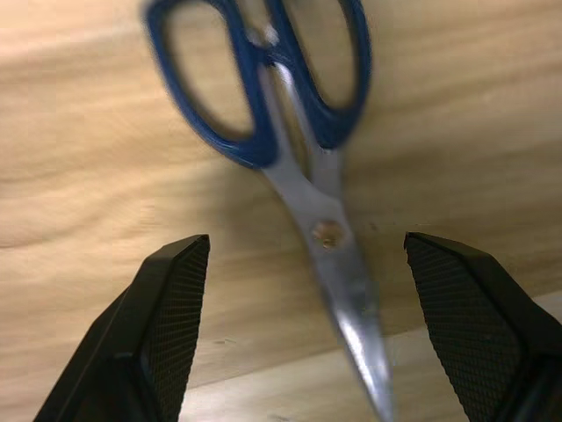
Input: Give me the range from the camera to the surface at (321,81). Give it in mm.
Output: 129
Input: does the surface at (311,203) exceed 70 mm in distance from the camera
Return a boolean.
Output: true
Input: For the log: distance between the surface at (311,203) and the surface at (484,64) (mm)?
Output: 87
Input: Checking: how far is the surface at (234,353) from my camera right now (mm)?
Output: 130
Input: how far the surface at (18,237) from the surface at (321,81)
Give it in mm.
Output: 127
